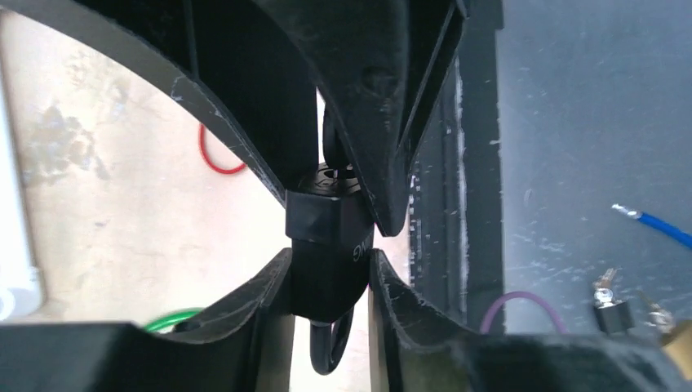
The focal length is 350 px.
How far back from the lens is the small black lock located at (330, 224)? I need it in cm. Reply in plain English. Along the camera's viewing axis, the small black lock located at (330, 224) is 11.3cm out.
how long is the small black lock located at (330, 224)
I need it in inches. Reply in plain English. Measured end to end, the small black lock located at (330, 224) is approximately 2.2in.
